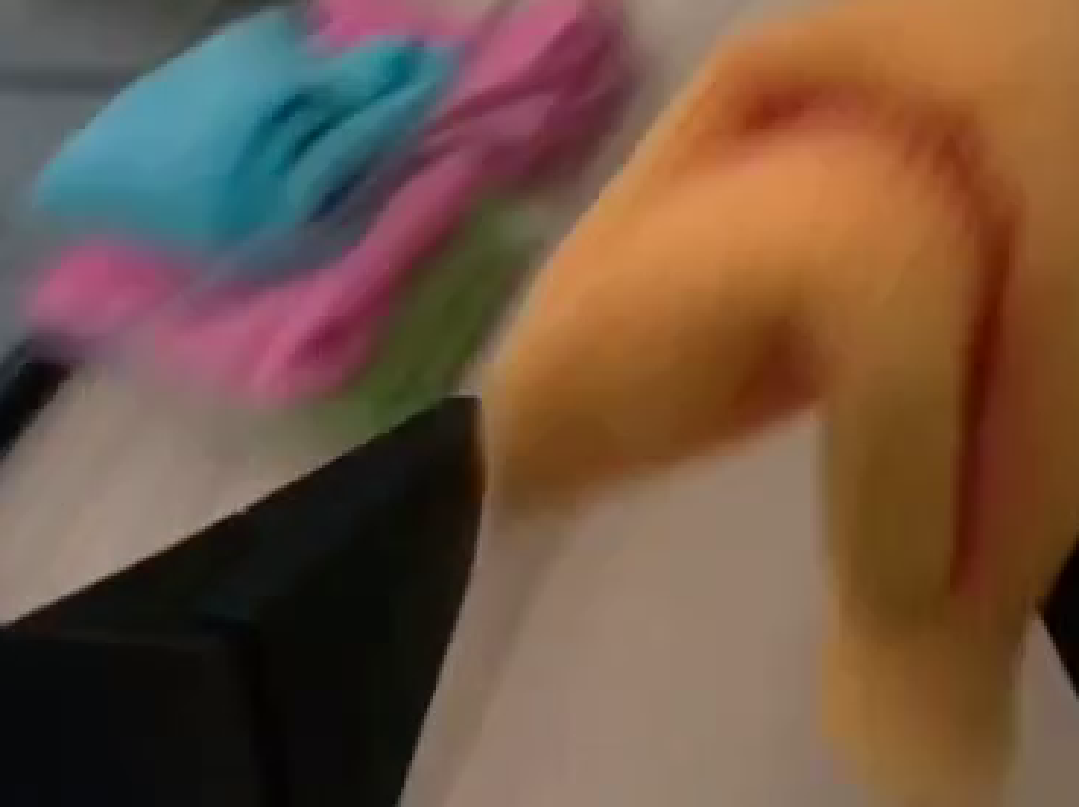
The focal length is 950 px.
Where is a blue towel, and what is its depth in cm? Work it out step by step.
Position in the image: (250, 130)
Edge pixels: (84, 232), (411, 39)
Apparent span = sqrt((411 - 84)**2 + (232 - 39)**2) = 380 px
Physical span ~ 12.5 cm
Distance = focal length * physical span / apparent span = 950 * 12.5 / 380 = 31.2 cm
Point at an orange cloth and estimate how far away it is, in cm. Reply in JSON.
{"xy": [881, 241], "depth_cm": 7.6}
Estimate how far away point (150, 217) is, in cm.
29.1
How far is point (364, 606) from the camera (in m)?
0.07
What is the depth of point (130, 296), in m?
0.31
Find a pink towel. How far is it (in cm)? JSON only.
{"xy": [276, 340], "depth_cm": 28.7}
